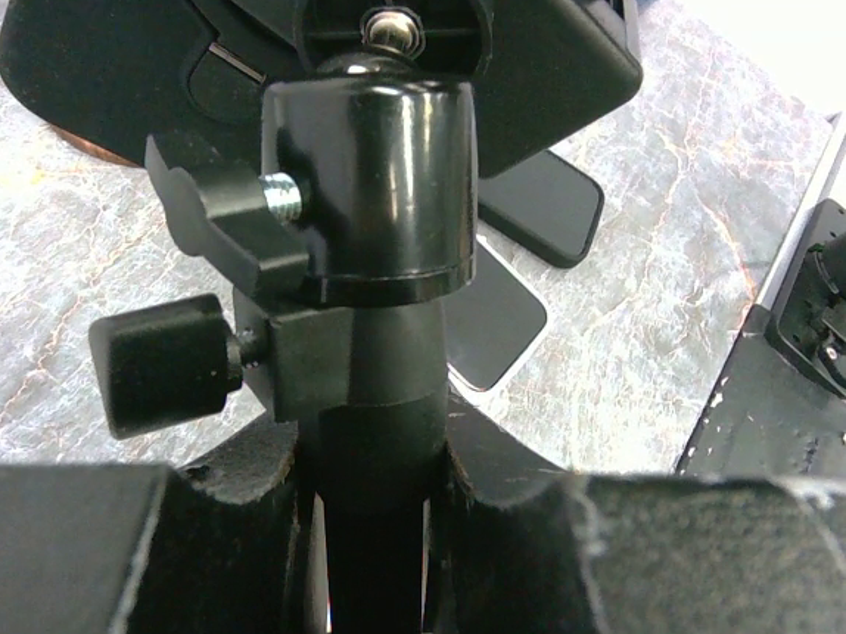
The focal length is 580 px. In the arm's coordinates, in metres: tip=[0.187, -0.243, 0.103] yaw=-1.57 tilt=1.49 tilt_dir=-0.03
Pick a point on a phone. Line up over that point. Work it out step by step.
Phone: pixel (497, 320)
Where the gripper would land: (300, 468)
Offset right in the picture: about 0.087 m
Offset up in the picture: about 0.077 m
Picture right, in the arm's axes = (cos(yaw), sin(yaw)) = (cos(-1.57), sin(-1.57)) = (0.001, -1.000)
Picture up, in the arm's axes = (-sin(yaw), cos(yaw)) = (1.000, 0.001)
Move = offset right * picture right + offset up * picture up = 0.087 * (0.001, -1.000) + 0.077 * (1.000, 0.001) = (0.077, -0.087) m
Goal = tip + move = (0.187, -0.243) + (0.077, -0.087) = (0.264, -0.330) m
Distance to move = sqrt(0.077^2 + (-0.087)^2) = 0.116 m
Lined up before the move (within 0.02 m)? 0.116 >= 0.02, so no
